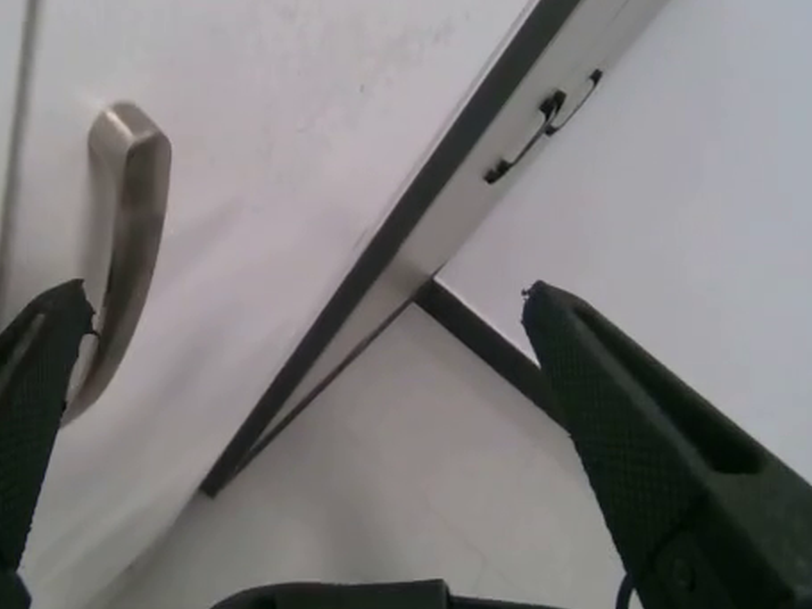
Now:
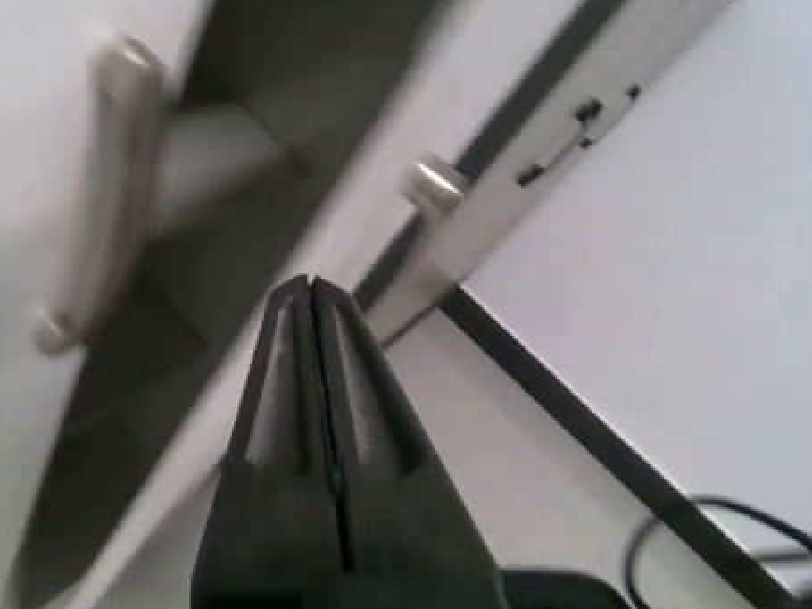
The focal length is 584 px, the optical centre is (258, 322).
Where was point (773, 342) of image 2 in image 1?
[747, 318]
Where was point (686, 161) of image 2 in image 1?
[652, 141]
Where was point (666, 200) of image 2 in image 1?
[635, 182]
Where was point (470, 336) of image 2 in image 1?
[447, 327]
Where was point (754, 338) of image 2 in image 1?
[727, 315]
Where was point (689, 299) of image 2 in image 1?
[663, 279]
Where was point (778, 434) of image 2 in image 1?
[756, 409]
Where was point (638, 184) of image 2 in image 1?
[605, 167]
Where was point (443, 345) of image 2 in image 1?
[420, 339]
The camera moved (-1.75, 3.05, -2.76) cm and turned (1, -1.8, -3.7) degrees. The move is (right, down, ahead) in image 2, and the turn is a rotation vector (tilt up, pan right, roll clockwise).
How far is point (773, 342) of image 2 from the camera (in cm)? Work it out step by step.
Match in image 1: (747, 318)
Lens distortion: too large to triangulate
Depth by eye ~ 93.4 cm
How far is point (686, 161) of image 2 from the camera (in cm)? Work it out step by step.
Match in image 1: (652, 141)
Lens distortion: too large to triangulate
Depth by eye ~ 91.4 cm
